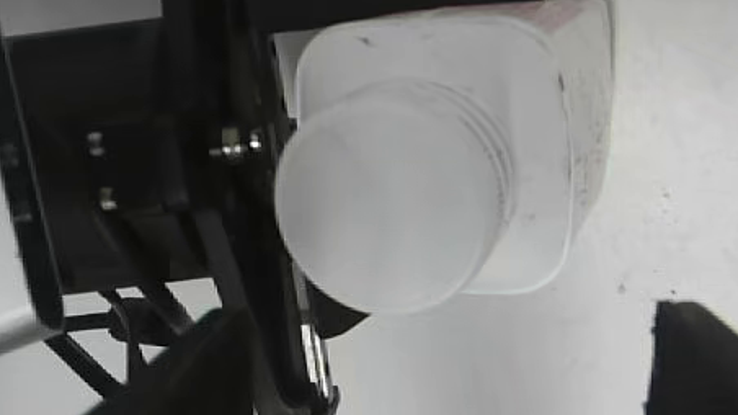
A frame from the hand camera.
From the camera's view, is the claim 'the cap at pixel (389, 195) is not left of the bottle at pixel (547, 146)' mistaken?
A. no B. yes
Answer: B
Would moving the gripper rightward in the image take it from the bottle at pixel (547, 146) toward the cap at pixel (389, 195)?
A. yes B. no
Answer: B
